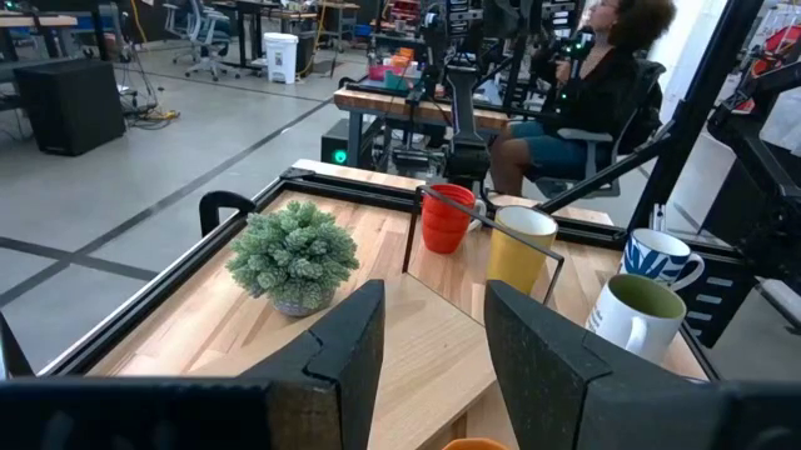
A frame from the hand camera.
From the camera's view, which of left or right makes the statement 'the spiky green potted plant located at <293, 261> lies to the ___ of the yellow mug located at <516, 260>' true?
Left.

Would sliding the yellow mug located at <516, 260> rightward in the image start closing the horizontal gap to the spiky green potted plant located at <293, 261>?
No.

